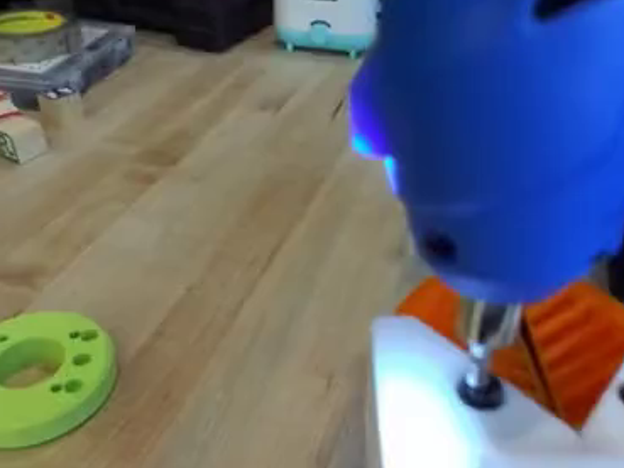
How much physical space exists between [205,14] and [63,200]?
361mm

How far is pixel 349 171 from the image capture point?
1.869ft

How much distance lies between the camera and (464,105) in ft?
0.346

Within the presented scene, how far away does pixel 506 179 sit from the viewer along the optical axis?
0.110 m

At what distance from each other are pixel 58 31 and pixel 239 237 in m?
0.364

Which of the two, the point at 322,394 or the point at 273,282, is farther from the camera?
the point at 273,282

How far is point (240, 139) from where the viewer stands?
618mm

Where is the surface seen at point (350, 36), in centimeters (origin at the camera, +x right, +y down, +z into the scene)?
(5.0, -25.3, 78.8)

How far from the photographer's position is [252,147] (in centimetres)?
60.2

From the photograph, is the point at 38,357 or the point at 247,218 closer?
the point at 38,357

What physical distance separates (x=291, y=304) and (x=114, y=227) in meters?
0.167

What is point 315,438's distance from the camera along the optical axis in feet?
1.098

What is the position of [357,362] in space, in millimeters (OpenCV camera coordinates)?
(28, 79, 379)

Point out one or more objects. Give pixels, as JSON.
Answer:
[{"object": "holder", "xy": [521, 436]}, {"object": "screw", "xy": [481, 387]}]

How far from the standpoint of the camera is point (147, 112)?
2.176 ft

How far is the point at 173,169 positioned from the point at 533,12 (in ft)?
1.634

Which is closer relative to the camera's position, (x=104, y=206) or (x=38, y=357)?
(x=38, y=357)

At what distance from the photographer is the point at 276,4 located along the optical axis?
2.612 ft
